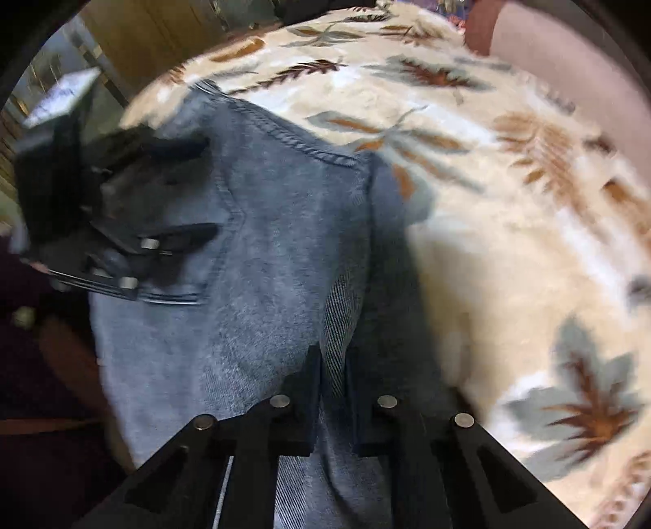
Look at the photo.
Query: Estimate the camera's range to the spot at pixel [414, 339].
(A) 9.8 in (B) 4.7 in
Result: B
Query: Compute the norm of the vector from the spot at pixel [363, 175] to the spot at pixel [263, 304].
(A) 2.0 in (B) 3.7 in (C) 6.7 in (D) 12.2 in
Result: B
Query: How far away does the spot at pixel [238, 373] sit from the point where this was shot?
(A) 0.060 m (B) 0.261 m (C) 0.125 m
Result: C
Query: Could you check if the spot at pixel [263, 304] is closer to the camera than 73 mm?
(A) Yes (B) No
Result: B
